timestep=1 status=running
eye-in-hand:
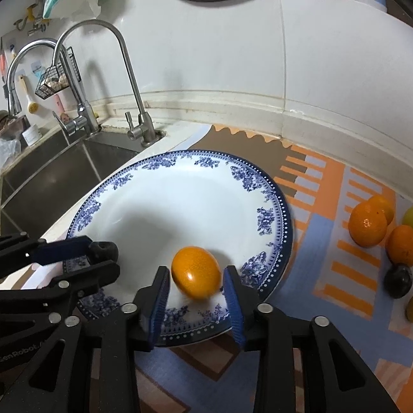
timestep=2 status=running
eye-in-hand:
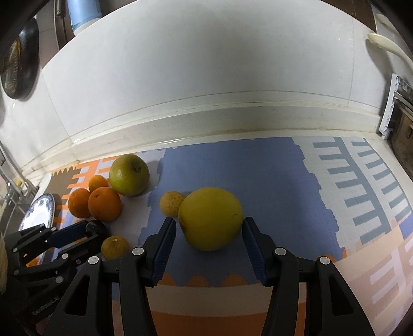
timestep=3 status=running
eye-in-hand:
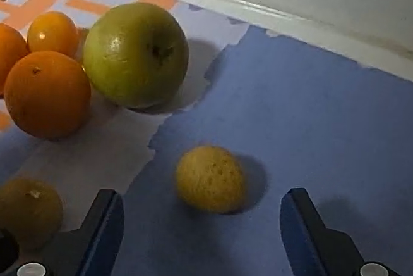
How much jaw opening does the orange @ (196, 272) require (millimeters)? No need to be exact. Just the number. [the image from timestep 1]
30
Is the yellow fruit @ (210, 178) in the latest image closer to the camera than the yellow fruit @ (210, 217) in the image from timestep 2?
No.
